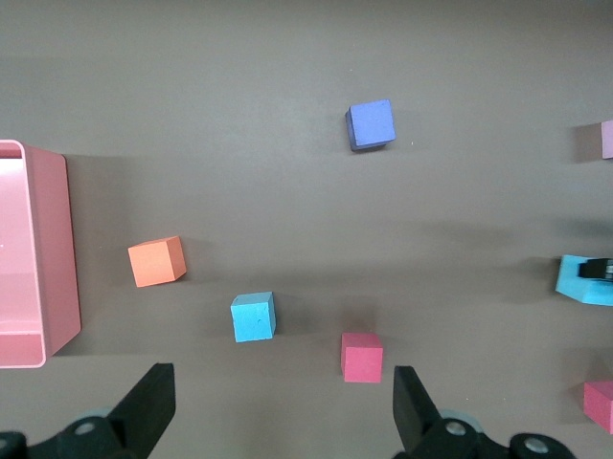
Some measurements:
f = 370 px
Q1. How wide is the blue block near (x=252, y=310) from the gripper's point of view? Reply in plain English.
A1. About 0.063 m.

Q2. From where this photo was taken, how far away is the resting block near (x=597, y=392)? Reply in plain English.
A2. Somewhere near 0.639 m.

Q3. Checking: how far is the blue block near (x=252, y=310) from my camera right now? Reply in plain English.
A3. That's 0.567 m.

